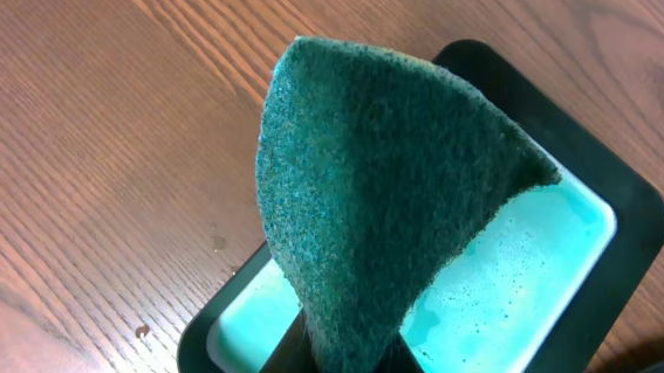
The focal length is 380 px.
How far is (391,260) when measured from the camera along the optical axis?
0.215 feet

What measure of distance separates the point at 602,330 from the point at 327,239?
234 millimetres

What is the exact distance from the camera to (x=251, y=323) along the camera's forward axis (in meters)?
0.23

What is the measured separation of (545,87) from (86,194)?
335 millimetres

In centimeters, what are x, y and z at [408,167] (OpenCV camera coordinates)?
(1.4, -0.3, 6.7)

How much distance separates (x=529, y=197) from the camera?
267 mm

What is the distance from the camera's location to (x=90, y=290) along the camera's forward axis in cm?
23.6

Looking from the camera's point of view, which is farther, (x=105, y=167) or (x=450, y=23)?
(x=450, y=23)

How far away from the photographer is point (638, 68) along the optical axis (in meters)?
0.30

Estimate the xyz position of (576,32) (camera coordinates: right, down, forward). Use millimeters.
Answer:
(197, -124, 298)

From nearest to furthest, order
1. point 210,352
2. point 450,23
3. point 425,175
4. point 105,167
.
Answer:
1. point 425,175
2. point 210,352
3. point 105,167
4. point 450,23

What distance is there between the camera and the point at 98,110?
10.10 inches

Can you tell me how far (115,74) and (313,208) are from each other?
25.3 centimetres

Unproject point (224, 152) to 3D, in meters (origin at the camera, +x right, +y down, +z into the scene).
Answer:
(-0.072, -0.023, 0.259)

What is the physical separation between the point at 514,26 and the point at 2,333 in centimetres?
40.7

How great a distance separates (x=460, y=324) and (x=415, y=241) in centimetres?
21.0

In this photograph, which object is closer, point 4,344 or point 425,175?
point 425,175

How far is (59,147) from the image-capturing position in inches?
9.83

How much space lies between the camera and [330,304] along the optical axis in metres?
0.07

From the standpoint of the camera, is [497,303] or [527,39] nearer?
[497,303]

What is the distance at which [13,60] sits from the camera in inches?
10.16

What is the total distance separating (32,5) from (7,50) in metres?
0.04

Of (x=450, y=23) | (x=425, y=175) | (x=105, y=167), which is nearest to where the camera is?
(x=425, y=175)
